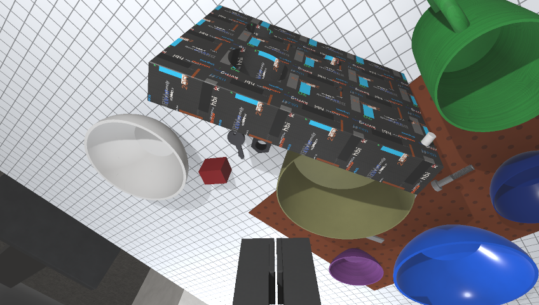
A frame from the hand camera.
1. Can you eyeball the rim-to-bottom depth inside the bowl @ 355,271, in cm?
3
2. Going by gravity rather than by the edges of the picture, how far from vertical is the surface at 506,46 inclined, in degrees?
3
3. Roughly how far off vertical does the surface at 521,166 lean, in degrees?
6
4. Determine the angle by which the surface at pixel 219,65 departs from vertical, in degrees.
0
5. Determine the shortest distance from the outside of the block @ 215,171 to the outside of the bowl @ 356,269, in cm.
23
